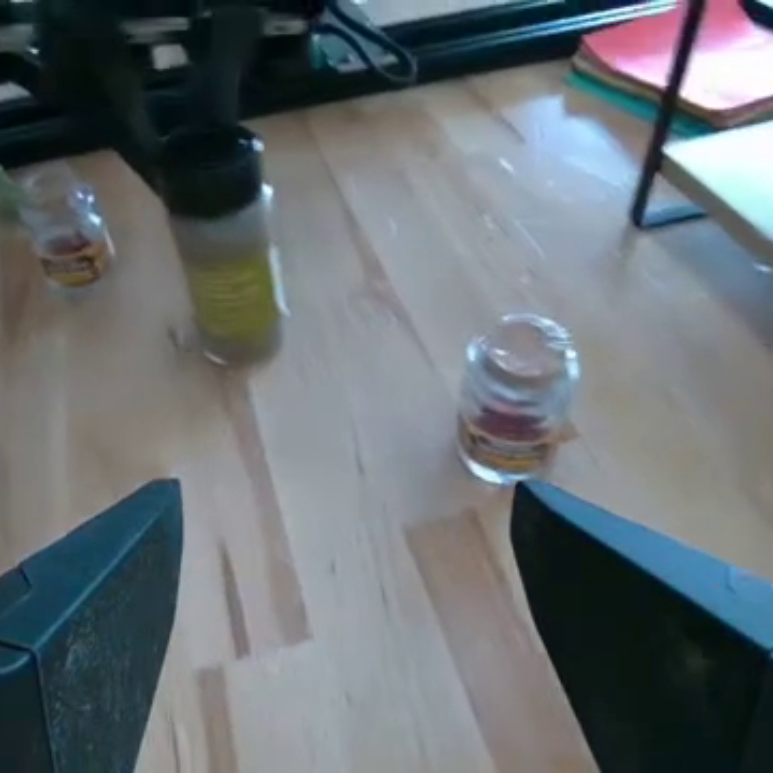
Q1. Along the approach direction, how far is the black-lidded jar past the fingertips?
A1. 0.196 m

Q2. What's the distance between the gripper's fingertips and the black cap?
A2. 0.213 m

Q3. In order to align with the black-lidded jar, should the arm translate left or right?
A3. Left

